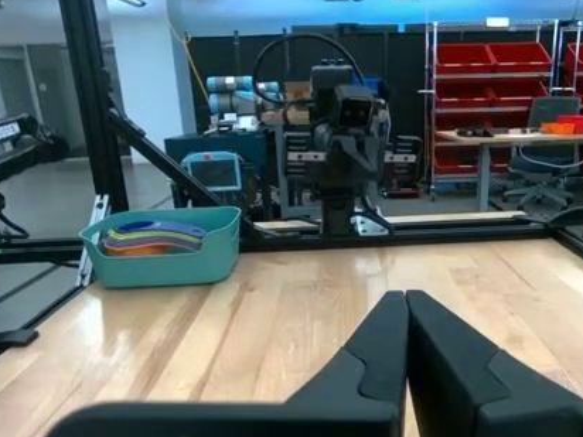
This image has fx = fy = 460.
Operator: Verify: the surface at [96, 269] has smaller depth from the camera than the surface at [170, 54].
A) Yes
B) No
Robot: A
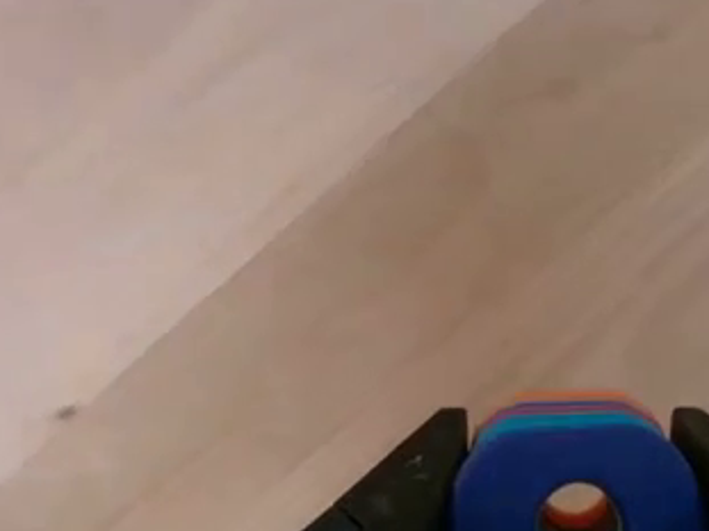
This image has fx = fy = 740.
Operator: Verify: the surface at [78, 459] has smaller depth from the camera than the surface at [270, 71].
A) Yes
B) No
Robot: B
